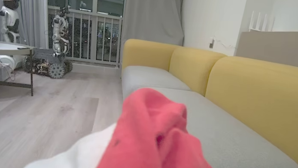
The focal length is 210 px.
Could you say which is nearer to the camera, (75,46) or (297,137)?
(297,137)

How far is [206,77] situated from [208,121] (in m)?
0.82

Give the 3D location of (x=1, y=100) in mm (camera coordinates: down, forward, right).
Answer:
(149, 1986, -1310)

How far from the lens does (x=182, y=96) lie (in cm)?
146.4

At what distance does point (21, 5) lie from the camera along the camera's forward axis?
3234 mm

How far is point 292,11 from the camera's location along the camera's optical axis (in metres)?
1.70

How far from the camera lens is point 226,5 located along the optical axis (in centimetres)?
221.9

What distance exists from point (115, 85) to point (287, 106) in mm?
2420

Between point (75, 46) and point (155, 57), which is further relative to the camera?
point (75, 46)

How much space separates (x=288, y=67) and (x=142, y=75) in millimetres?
1287

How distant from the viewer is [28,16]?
3312 mm

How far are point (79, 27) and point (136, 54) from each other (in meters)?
1.50

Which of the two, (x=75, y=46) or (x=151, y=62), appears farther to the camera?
(x=75, y=46)

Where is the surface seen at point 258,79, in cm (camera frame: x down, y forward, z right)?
(-2.2, 112.6, 59.6)

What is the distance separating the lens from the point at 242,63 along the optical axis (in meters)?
1.37

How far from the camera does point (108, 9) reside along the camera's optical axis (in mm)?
3810

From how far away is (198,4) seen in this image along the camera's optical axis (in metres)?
2.96

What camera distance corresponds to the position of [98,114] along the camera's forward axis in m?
1.93

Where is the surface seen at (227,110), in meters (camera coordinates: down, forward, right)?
(0.176, 1.389, 0.521)

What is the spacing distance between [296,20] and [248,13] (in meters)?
0.40

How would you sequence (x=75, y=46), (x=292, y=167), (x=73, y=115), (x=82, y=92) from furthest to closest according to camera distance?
(x=75, y=46) → (x=82, y=92) → (x=73, y=115) → (x=292, y=167)

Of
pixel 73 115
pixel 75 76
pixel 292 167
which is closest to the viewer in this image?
pixel 292 167

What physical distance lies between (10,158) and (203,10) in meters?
2.55
